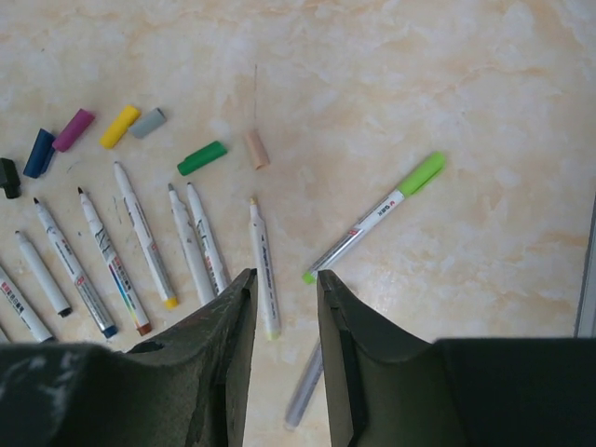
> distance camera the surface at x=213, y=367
Its depth is about 0.069 m.
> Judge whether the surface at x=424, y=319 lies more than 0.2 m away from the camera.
Yes.
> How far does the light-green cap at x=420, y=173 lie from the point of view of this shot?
I'd say 0.277 m.
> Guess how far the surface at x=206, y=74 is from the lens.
About 0.304 m.
